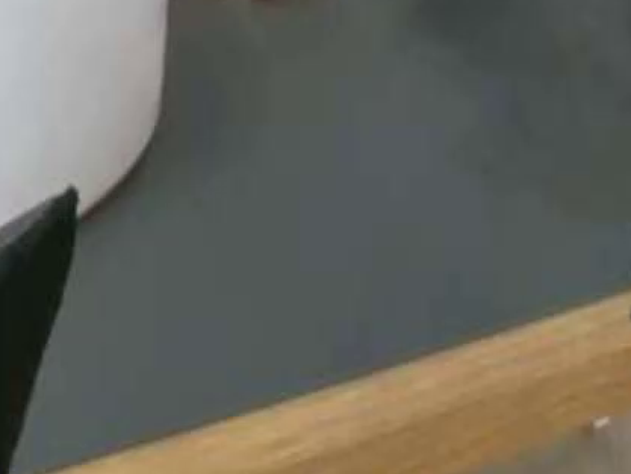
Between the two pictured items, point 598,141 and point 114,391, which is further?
point 598,141

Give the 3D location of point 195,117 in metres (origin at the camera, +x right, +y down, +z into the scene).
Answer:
(-0.051, -0.038, 0.316)

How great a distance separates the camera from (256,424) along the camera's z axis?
19.5 centimetres

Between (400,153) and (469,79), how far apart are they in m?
0.07

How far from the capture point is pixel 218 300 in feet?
0.76

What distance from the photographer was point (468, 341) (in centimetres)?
22.0

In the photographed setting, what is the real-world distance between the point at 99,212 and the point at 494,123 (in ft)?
0.54

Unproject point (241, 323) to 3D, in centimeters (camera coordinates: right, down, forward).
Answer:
(-2.3, 2.0, 22.5)

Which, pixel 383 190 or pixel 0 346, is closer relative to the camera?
pixel 0 346

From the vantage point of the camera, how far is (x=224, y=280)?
0.787ft

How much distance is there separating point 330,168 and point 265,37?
11.0cm

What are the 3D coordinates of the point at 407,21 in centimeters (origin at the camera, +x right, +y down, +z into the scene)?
(4.9, -8.6, 39.7)

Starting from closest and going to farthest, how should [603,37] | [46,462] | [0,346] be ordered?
[0,346]
[46,462]
[603,37]

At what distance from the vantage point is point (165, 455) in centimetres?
18.7

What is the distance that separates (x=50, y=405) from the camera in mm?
200

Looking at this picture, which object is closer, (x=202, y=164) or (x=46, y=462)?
(x=46, y=462)

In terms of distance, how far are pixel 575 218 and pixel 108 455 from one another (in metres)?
0.17

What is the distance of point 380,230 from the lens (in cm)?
26.1

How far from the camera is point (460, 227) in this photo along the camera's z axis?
10.37 inches

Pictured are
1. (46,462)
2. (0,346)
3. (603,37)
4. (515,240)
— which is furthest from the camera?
(603,37)

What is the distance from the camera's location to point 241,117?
0.32m

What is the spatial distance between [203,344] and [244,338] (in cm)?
1.2

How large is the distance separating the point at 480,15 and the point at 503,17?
0.01 metres
